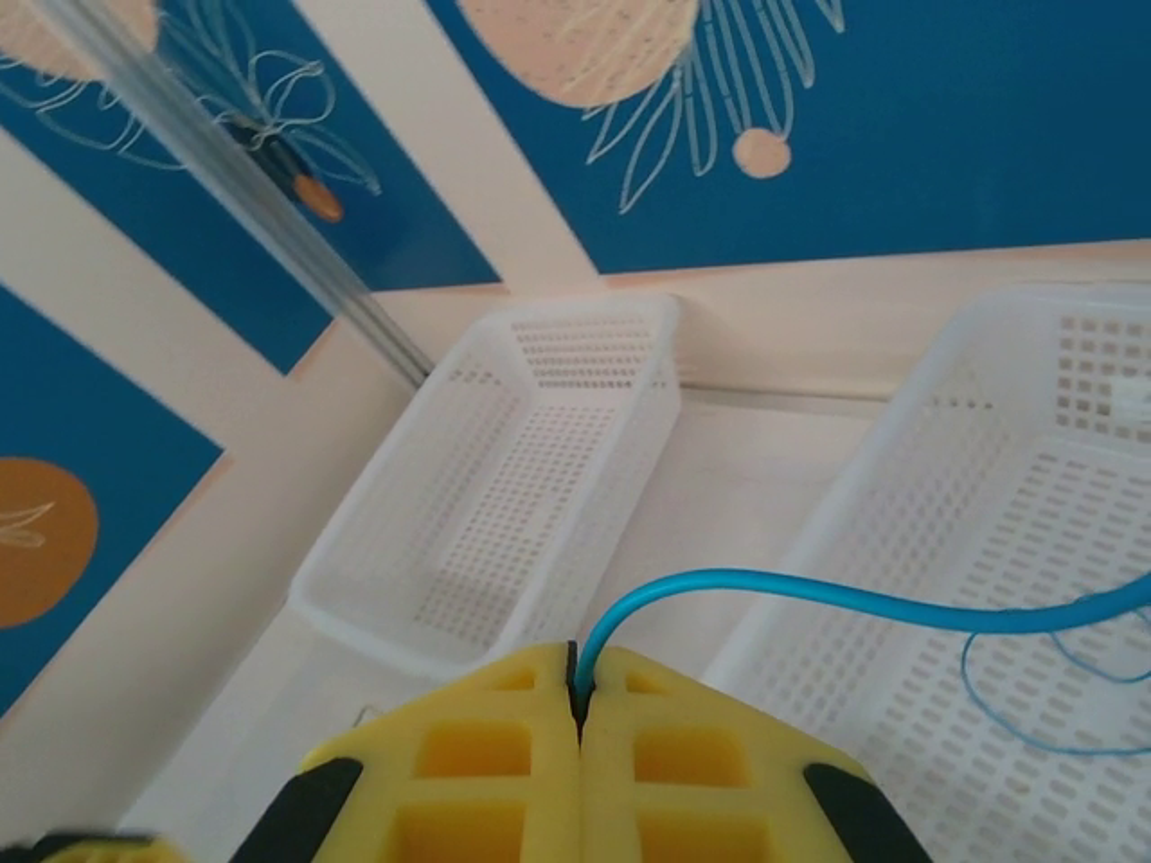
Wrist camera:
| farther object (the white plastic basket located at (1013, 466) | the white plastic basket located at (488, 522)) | white plastic basket located at (488, 522) |
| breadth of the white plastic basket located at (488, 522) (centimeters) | 34.7 |
